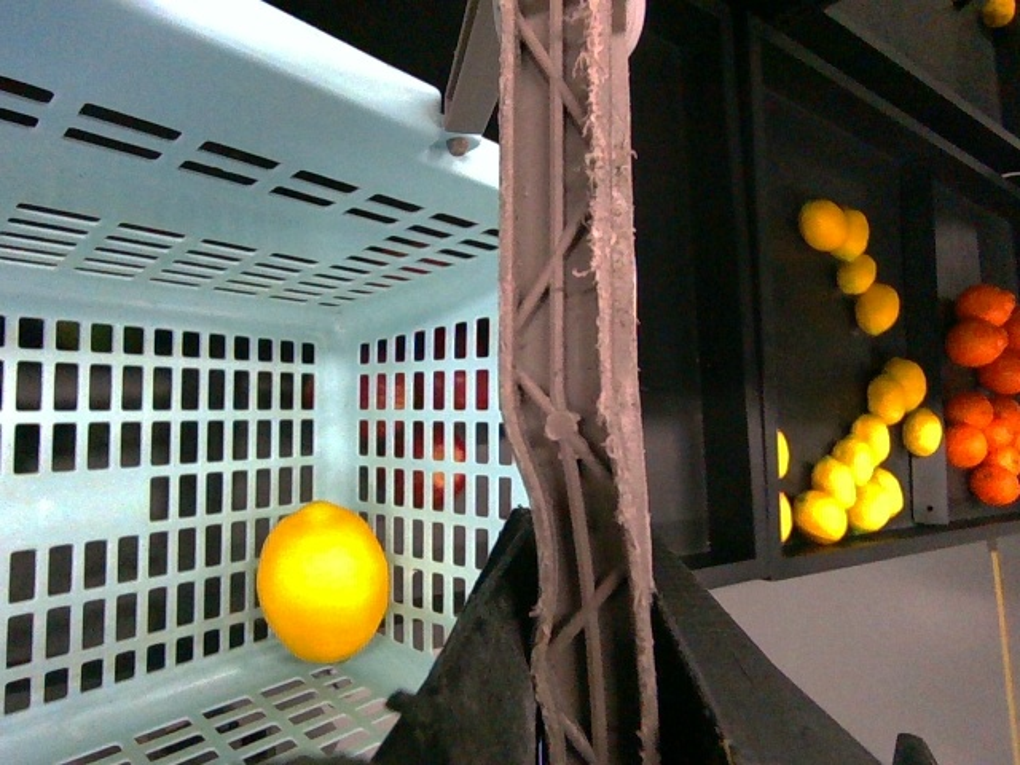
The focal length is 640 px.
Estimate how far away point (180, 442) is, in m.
0.319
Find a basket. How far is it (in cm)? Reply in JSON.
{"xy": [160, 397], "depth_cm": 31.4}
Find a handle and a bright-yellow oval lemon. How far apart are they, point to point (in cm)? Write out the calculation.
Handle: at (564, 321), depth: about 7.7 cm
Bright-yellow oval lemon: at (324, 582), depth: about 31.1 cm
Offset across the image: about 14.1 cm
Depth offset = 31.1 - 7.7 = 23.4 cm
Distance = sqrt(offset across the image^2 + depth offset^2) = sqrt(14.1^2 + 23.4^2) = 27.3 cm
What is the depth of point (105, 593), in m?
0.298
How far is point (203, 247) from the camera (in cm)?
24.8
